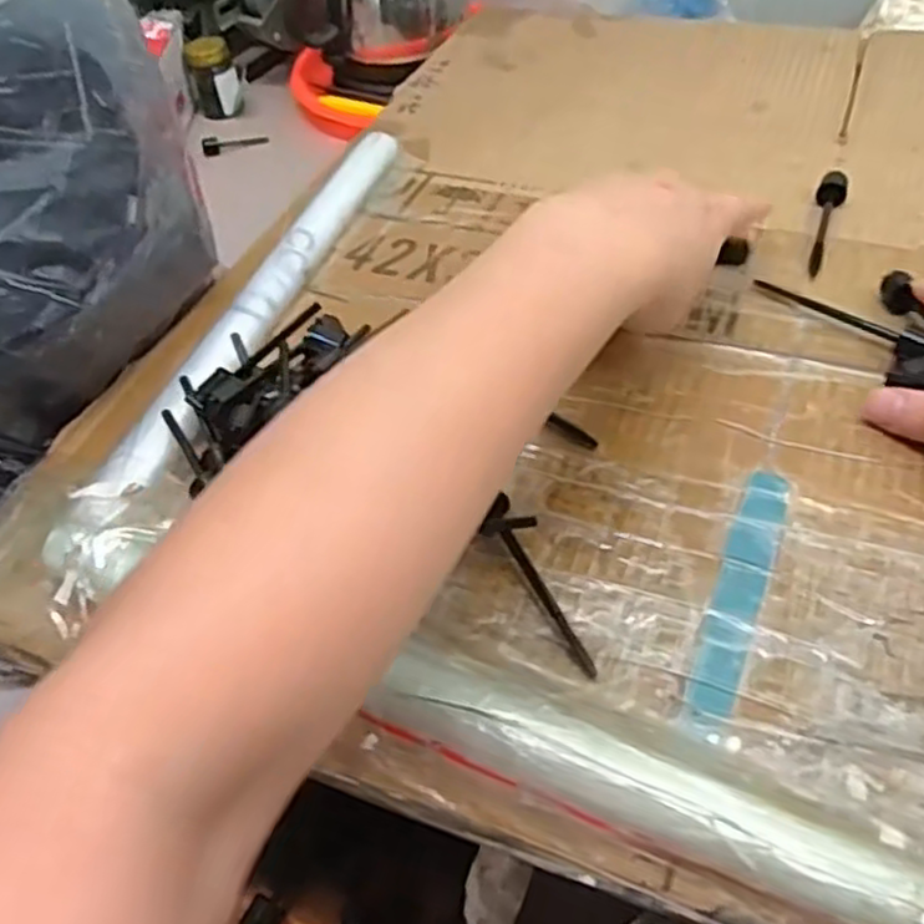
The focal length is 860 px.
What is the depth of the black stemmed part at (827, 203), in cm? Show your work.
Edge pixels: (844, 173), (807, 275)
Real span ≈ 5.5 cm
Span in pixels = √((844 − 807)² + (275 − 173)²) = 109 px
Distance = focal length × real span ÷ span in pixels = 860 × 5.5 ÷ 109 = 43.4 cm
